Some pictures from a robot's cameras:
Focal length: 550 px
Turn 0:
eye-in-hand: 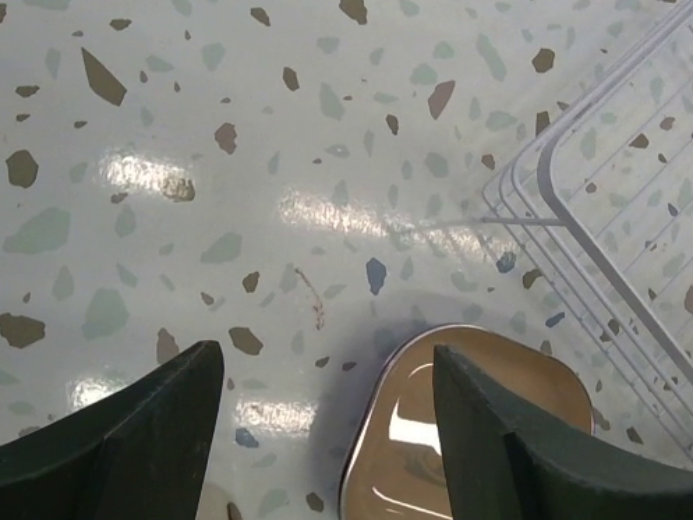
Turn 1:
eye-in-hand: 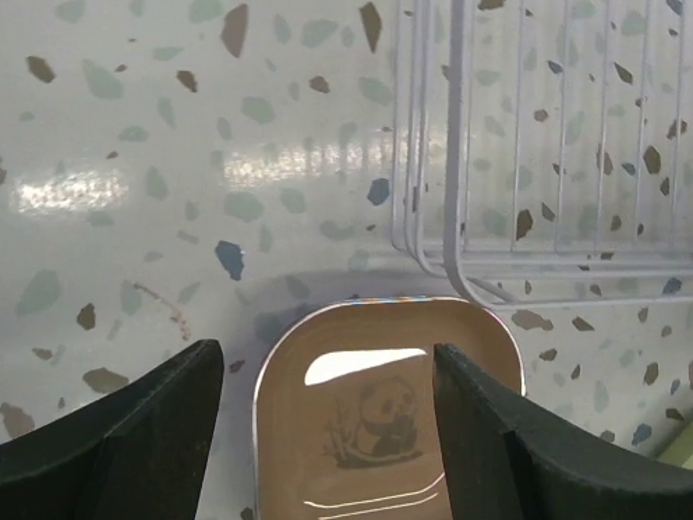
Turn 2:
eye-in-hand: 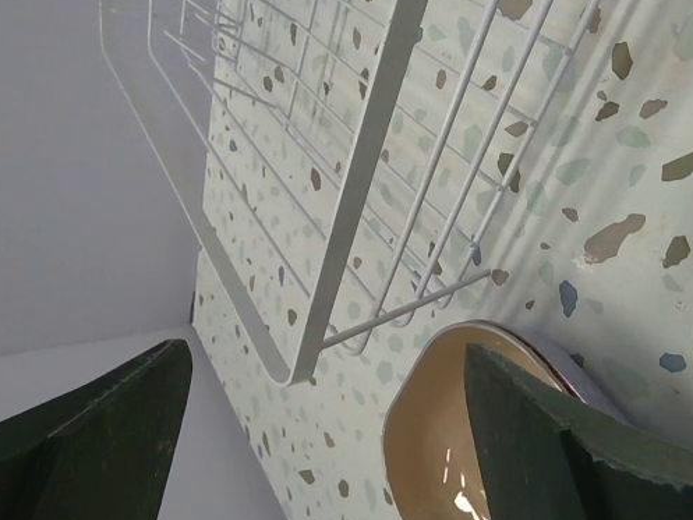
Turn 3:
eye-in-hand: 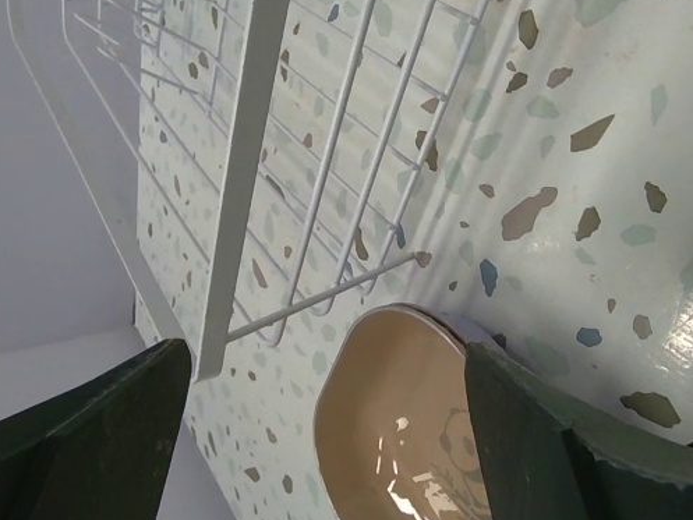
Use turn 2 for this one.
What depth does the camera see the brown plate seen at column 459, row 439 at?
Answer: The depth at the brown plate seen at column 459, row 439 is 28.7 centimetres.
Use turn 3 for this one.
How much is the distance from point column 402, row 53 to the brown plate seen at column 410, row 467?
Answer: Point column 402, row 53 and the brown plate seen at column 410, row 467 are 20.5 centimetres apart.
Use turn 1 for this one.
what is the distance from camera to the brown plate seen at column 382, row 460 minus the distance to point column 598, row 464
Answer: The distance from the camera to the brown plate seen at column 382, row 460 minus the distance to point column 598, row 464 comes out to 23.3 centimetres.
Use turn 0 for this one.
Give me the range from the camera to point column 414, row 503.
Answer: The camera's distance to point column 414, row 503 comes out to 32.7 centimetres.
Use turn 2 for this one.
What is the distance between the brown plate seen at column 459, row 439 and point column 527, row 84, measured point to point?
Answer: The direct distance between the brown plate seen at column 459, row 439 and point column 527, row 84 works out to 18.2 centimetres.
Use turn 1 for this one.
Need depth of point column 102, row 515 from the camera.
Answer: The camera sees point column 102, row 515 at a depth of 7.7 centimetres.
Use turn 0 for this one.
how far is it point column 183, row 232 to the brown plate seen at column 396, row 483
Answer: A straight line from point column 183, row 232 to the brown plate seen at column 396, row 483 would be 19.2 centimetres long.
